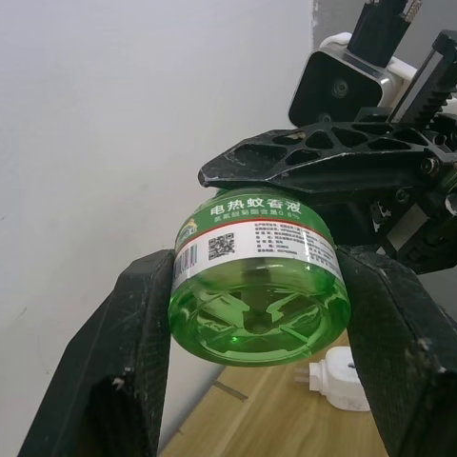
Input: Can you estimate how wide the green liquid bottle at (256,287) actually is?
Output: My estimate is 3.7 centimeters.
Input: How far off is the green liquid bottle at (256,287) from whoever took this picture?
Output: Roughly 7.6 centimeters.
